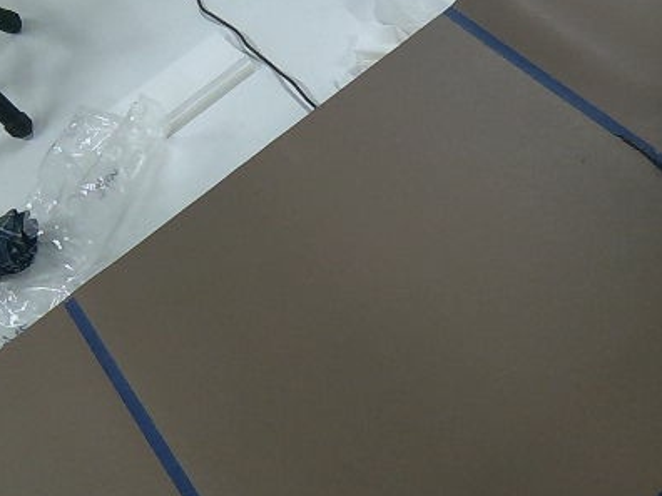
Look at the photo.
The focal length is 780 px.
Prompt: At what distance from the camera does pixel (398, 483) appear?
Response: 49.1cm

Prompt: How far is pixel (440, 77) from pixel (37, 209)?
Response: 41.6cm

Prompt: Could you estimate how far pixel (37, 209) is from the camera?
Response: 78.2cm

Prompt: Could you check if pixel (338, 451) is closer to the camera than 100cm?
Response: Yes

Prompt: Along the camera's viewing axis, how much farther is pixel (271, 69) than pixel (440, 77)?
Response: 20.4cm

